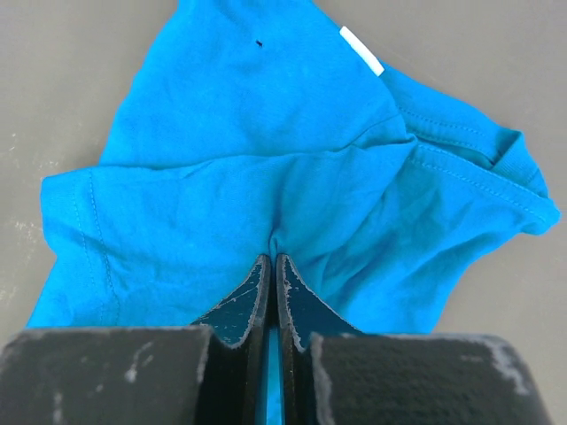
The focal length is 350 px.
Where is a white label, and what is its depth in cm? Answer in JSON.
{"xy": [357, 44], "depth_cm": 15.9}
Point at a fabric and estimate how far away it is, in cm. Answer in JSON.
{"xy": [270, 146], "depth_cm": 15.8}
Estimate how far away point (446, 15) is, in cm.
16.5
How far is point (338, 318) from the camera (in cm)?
8.3
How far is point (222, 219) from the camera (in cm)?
15.4
